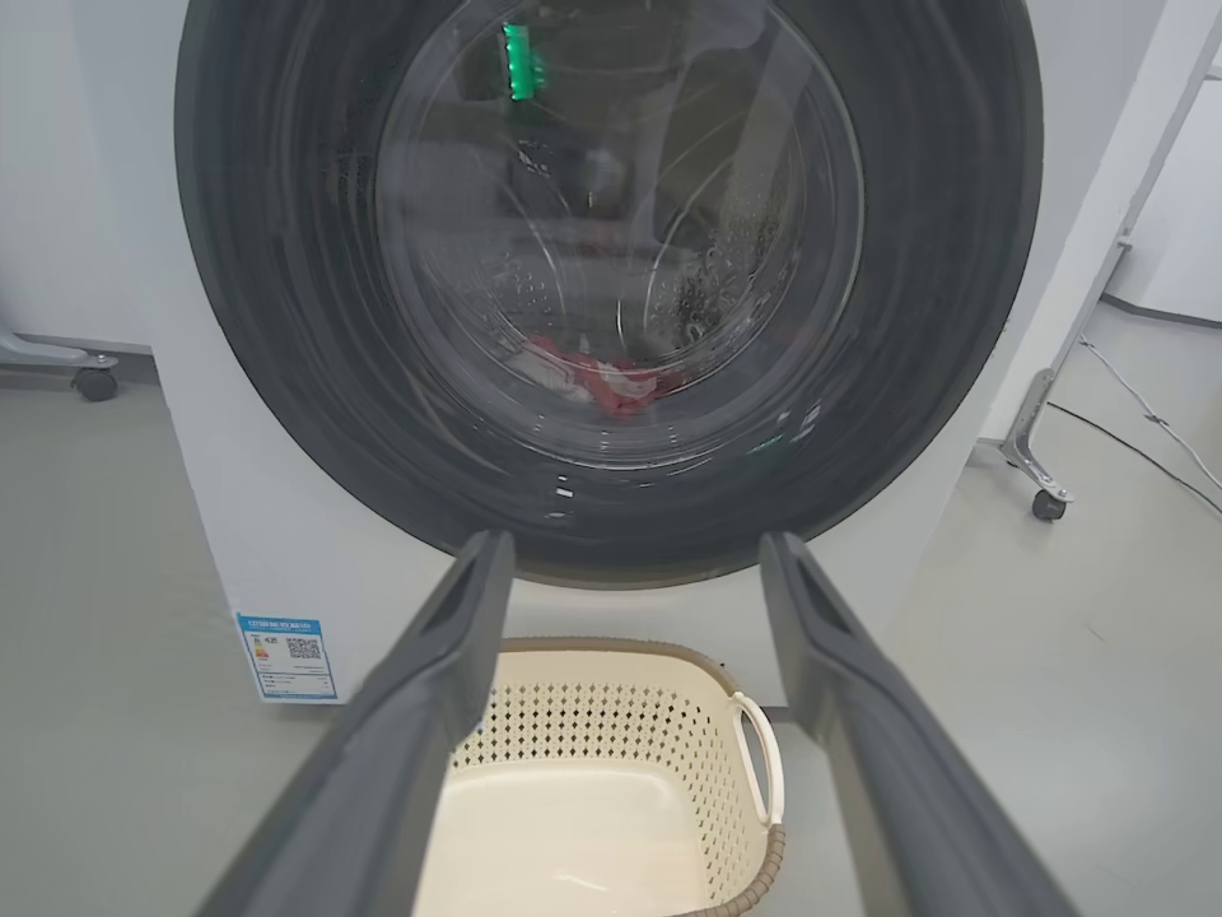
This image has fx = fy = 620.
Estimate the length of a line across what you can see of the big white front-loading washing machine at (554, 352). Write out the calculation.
Real size ≈ 49.8 cm
Endpoints: (155, 352), (990, 352)
Size in the image = 990 - 155 = 835 px
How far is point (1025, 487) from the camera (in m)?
1.143
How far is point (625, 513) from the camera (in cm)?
41.5
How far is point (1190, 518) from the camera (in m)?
1.143
